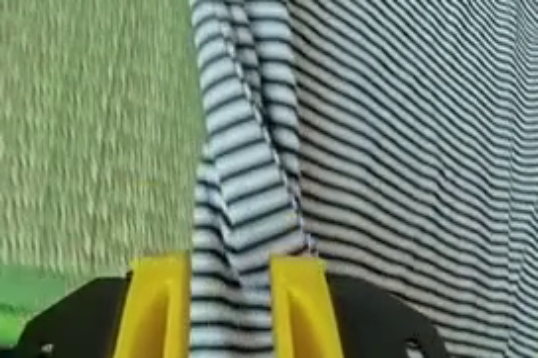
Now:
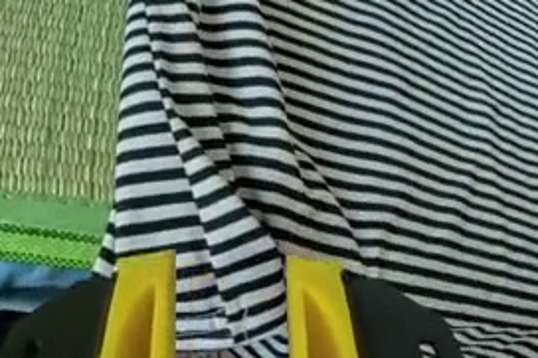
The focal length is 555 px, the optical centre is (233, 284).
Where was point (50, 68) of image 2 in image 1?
[51, 110]
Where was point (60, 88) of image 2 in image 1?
[61, 137]
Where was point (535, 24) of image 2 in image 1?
[483, 75]
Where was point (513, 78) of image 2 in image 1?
[458, 142]
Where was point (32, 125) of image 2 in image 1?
[30, 182]
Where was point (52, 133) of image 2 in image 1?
[52, 194]
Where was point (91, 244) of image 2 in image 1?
hidden
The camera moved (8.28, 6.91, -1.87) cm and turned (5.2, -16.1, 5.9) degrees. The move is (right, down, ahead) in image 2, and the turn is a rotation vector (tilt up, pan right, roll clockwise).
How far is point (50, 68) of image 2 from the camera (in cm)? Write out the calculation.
Match in image 1: (51, 110)
Lens distortion: too large to triangulate
Depth by eye ≈ 29.2 cm
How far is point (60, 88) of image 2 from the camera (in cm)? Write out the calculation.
Match in image 1: (61, 137)
Lens distortion: too large to triangulate
Depth by eye ≈ 29.2 cm
